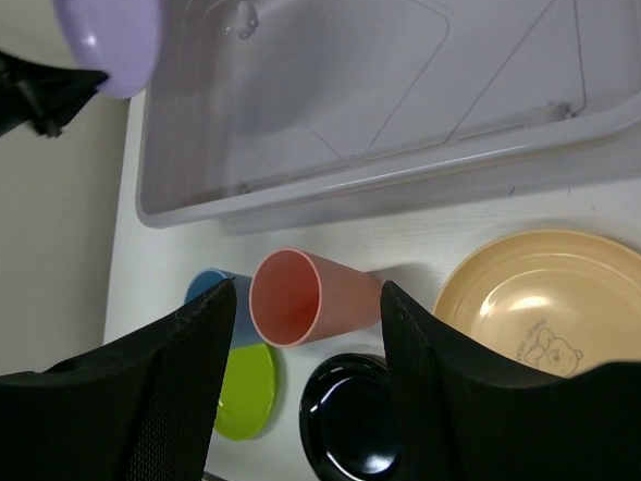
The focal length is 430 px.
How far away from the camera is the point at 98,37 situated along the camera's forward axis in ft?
1.636

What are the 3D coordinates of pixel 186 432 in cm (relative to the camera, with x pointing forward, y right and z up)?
(9.7, -3.0, -4.4)

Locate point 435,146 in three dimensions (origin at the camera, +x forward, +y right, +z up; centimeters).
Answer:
(44.0, 12.0, 9.8)

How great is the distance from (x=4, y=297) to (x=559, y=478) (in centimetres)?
92.5

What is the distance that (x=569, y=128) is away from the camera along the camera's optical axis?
10.41 inches

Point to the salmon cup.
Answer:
(315,298)

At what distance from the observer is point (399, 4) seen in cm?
49.1

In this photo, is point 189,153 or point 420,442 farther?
point 189,153

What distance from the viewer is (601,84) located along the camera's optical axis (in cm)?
34.9

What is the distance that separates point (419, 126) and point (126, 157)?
655mm

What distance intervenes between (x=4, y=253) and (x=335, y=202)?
634mm

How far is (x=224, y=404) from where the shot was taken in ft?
1.903

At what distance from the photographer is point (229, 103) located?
2.204ft

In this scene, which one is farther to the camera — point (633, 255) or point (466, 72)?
point (466, 72)

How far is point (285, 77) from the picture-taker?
0.595 m

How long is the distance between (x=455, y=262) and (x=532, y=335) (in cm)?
9.4

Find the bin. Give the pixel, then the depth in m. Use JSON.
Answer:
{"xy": [380, 172], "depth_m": 0.350}

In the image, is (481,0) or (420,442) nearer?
(420,442)

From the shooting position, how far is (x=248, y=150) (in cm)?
62.7
